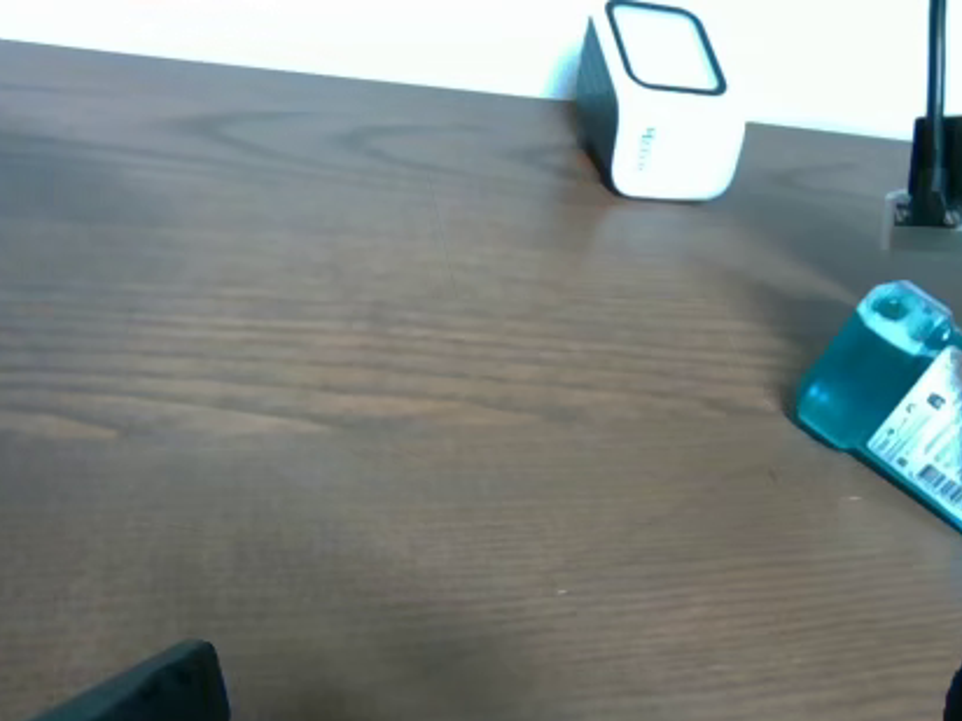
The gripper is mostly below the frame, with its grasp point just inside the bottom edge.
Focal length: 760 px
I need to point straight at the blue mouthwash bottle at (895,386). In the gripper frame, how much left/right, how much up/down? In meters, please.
0.134 m to the right, 0.057 m down.

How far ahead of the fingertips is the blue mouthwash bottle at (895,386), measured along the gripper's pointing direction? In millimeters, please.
227 mm.

